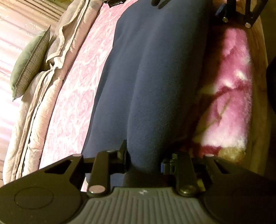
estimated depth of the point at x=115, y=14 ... 0.524m
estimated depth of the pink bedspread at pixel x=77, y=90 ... 0.476m
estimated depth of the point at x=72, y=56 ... 0.689m
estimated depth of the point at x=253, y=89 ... 0.119m
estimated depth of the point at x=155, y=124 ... 0.106m
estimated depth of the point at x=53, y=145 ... 0.502m
